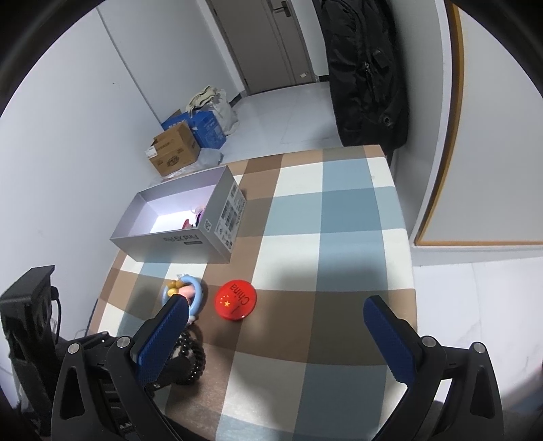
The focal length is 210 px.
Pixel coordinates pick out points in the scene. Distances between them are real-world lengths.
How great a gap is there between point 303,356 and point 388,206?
170 millimetres

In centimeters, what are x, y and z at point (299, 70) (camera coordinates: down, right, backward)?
(-183.0, 25.2, -178.0)

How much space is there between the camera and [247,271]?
210 mm

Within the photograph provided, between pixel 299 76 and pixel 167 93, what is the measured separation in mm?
1485

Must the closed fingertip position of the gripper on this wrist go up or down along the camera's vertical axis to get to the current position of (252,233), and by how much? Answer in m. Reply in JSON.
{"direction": "up", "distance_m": 0.039}

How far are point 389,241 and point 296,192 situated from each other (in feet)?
0.421

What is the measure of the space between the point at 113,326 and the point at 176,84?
171.0cm

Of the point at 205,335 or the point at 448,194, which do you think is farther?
the point at 448,194

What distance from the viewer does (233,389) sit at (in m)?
0.139

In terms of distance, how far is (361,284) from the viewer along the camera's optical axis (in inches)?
6.47

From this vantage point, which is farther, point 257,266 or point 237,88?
point 237,88

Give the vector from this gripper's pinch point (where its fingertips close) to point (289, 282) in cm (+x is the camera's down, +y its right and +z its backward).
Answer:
(0.6, 1.0, -5.9)

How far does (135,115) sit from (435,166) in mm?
1433

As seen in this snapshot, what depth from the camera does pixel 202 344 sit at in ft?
0.566

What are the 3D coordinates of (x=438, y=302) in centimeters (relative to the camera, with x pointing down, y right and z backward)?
(19.7, 47.4, -45.7)

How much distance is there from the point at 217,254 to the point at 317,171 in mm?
168

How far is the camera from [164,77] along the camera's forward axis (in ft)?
3.411

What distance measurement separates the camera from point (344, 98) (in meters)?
0.351

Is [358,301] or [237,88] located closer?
[358,301]

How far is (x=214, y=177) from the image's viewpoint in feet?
0.809

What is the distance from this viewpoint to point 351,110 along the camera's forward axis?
0.362 meters

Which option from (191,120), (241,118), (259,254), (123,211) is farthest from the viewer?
(241,118)

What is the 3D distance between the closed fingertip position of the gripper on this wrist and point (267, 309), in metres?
0.058

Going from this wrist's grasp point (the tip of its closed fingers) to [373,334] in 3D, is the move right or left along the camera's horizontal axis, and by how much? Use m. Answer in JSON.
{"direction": "right", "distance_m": 0.046}

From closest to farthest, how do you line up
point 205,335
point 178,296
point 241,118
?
1. point 178,296
2. point 205,335
3. point 241,118

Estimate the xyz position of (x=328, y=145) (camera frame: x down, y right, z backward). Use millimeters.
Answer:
(-488, 274, -1029)

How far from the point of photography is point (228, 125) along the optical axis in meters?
1.443
